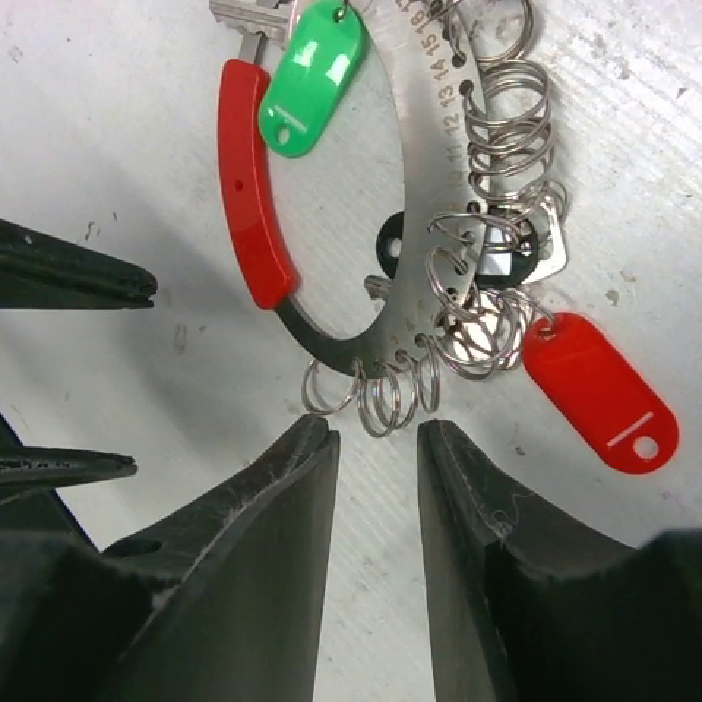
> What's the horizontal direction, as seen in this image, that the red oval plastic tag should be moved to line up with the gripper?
left
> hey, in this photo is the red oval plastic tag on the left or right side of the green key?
right
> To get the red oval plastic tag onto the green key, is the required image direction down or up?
up
